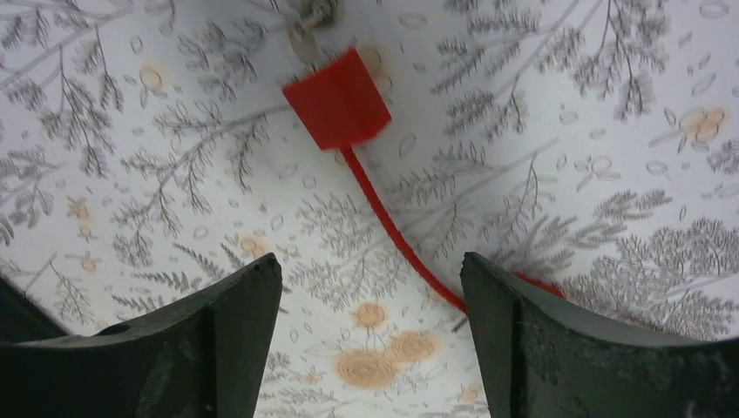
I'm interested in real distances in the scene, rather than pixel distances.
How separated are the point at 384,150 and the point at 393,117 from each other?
1.6cm

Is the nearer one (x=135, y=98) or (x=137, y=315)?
(x=135, y=98)

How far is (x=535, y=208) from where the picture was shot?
0.183 m

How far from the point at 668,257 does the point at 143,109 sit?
0.880ft

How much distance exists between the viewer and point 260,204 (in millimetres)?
193

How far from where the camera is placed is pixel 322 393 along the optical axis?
0.282 meters

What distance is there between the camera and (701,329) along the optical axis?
0.219m

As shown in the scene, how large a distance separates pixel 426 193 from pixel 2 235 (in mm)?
246

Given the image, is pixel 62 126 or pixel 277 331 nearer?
pixel 62 126

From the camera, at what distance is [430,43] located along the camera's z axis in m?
0.147

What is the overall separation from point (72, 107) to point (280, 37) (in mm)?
106

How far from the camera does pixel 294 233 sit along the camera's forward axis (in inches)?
7.96

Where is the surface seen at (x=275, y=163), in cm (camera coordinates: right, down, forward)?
(-4.6, -2.4, 18.0)

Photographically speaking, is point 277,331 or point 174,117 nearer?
point 174,117

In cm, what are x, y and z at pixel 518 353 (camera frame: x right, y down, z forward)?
(3.6, 3.4, 9.2)

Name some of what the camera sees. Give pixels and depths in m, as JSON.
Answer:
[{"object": "tag", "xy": [338, 100], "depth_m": 0.139}]

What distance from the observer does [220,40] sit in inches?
5.97

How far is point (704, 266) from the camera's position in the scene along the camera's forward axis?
0.194m
